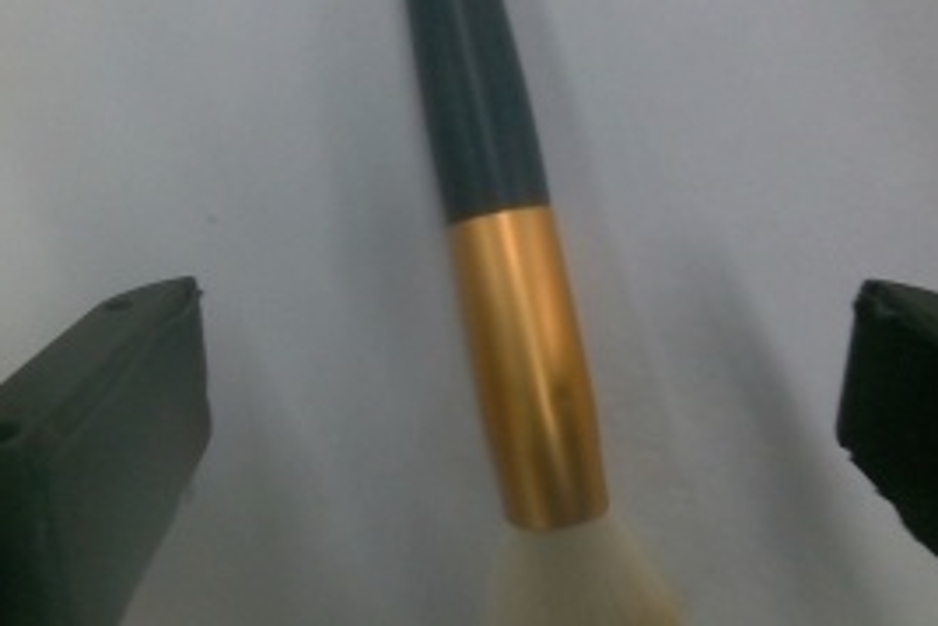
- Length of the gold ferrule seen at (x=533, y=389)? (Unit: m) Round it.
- ~0.05 meters
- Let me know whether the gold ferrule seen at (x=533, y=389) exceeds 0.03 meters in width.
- no
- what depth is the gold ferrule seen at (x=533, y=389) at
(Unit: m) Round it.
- ~0.11 meters
